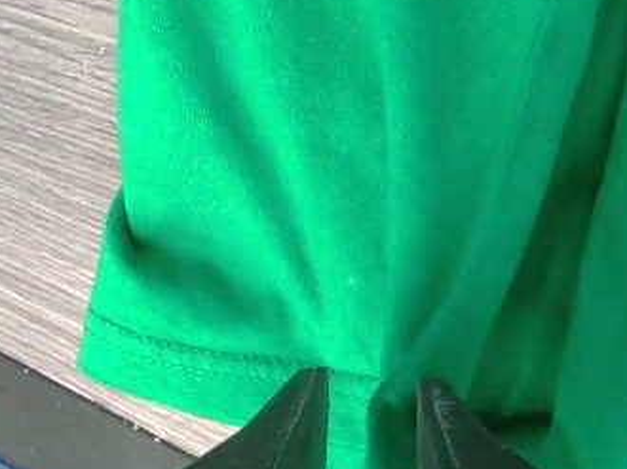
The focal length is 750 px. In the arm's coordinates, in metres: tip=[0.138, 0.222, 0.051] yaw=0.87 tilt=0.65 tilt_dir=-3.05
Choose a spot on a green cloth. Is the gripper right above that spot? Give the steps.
Green cloth: pixel (601, 139)
Going straight down, the gripper lands at: (402, 363)
Gap right in the image ≈ 0.033 m
Gap up in the image ≈ 0.049 m
Image right, in the arm's axes = (cos(yaw), sin(yaw)) = (cos(0.87), sin(0.87)) = (0.645, 0.764)
Image up, in the arm's axes = (-sin(yaw), cos(yaw)) = (-0.764, 0.645)
Move = gap right · image right + gap up · image up = 0.033 · (0.645, 0.764) + 0.049 · (-0.764, 0.645) = (-0.016, 0.057) m
New position = tip + move = (0.138, 0.222) + (-0.016, 0.057) = (0.122, 0.279) m
Length of the move = √((-0.016)² + 0.057²) = 0.059 m
Lined up (within 0.02 m)? 0.059 ≥ 0.02, so no
